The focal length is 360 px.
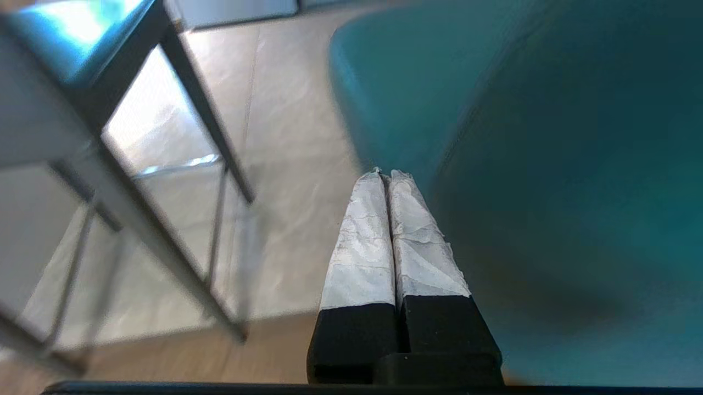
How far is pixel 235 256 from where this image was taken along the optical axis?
0.972 metres

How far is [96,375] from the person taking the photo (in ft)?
2.615

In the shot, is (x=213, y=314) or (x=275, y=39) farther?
(x=275, y=39)

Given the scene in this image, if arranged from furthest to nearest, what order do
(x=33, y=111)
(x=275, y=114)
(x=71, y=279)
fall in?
(x=275, y=114)
(x=71, y=279)
(x=33, y=111)

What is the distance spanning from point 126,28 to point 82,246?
1.933ft

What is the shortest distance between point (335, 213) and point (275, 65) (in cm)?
98.5

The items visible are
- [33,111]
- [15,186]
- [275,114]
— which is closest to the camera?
[33,111]

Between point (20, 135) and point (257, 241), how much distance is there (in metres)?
0.661

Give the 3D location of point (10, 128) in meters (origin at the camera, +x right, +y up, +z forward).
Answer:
(-0.353, 0.077, 0.362)

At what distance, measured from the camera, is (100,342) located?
2.726 ft

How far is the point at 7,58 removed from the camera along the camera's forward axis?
0.317 m

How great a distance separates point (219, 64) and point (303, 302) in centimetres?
138.8

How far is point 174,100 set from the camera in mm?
1559

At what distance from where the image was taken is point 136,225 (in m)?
0.496

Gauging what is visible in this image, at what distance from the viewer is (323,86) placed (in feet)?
5.019

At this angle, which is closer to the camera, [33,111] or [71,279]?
[33,111]

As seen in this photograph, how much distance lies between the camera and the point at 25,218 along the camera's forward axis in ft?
3.124

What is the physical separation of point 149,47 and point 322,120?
0.825 meters

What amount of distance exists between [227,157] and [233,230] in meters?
0.219

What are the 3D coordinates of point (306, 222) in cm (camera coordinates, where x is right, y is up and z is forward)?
(-13.5, -5.7, 103.4)

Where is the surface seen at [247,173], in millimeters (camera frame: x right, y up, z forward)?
(-353, 100, 1198)

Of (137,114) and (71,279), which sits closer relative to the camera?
(71,279)

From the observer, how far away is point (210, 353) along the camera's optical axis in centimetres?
80.0
